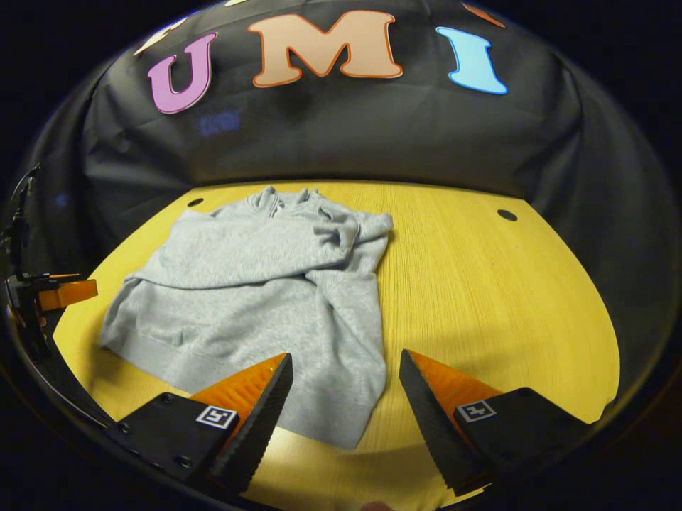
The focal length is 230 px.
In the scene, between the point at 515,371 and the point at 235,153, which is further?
the point at 235,153

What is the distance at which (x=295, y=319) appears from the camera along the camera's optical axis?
0.808 ft

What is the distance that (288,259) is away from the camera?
28.5 cm

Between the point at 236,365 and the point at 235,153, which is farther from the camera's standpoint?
the point at 235,153

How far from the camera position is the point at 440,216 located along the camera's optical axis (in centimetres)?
43.4

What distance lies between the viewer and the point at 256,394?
85mm

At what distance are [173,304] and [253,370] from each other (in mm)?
239

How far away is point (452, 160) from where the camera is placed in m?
0.495

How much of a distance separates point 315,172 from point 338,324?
49.9 centimetres

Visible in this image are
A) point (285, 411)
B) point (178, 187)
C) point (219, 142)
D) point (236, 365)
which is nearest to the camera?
point (285, 411)

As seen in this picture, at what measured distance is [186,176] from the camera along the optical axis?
23.74 inches

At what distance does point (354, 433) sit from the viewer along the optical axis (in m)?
0.141

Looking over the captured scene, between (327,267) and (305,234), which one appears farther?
(305,234)

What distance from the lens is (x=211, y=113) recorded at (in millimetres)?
439

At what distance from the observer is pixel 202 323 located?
0.233 meters

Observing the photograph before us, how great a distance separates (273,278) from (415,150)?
48.4 centimetres

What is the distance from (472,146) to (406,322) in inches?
20.75

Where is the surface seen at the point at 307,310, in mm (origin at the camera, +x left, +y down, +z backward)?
(38, 72, -253)

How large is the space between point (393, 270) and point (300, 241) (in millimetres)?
135

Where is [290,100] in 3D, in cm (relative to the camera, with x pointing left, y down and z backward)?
(12.8, -44.4, -43.7)

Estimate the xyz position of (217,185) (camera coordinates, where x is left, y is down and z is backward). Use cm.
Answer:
(41.5, -27.0, -65.7)

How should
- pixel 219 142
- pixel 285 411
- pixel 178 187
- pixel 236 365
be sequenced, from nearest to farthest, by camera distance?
pixel 285 411
pixel 236 365
pixel 219 142
pixel 178 187

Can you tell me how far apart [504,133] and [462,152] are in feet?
0.489
